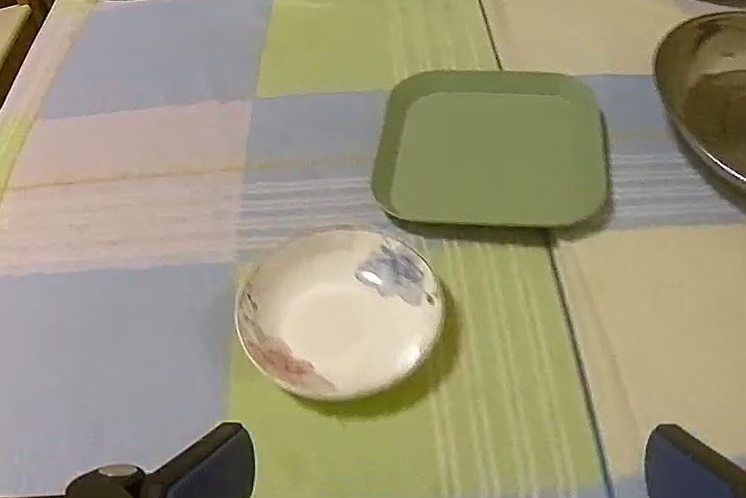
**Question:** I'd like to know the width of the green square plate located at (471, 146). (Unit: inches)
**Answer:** Roughly 5.6 inches.

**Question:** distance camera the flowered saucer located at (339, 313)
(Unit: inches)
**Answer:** Roughly 14.5 inches.

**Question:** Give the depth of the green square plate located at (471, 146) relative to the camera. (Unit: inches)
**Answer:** Roughly 17.6 inches.

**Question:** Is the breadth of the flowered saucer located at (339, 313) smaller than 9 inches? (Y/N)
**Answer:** Y.

